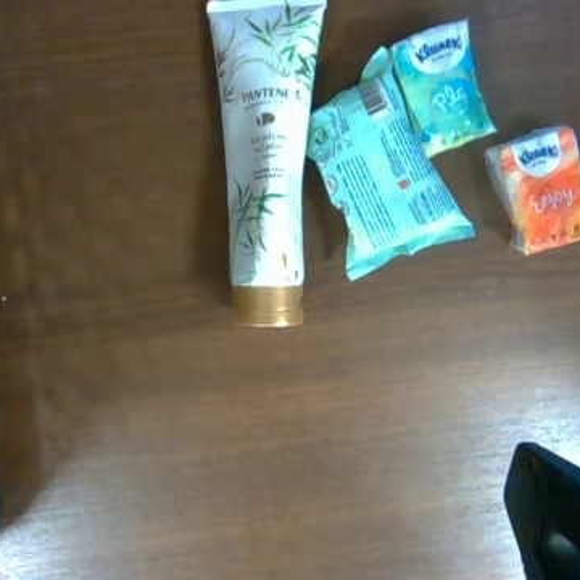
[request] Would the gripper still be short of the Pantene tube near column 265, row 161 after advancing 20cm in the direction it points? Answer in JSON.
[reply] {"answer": true}
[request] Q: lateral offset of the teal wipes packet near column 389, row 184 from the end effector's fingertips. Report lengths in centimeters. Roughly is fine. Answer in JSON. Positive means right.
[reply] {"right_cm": 9}
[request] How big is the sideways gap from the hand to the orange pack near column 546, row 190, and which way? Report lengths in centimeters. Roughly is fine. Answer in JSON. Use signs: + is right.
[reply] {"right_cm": 19}
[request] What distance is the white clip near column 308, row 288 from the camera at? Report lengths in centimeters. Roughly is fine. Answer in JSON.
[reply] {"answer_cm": null}
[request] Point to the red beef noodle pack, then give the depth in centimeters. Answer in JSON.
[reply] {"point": null, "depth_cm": null}
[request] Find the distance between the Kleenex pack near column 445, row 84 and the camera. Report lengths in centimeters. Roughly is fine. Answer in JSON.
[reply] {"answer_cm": 32}
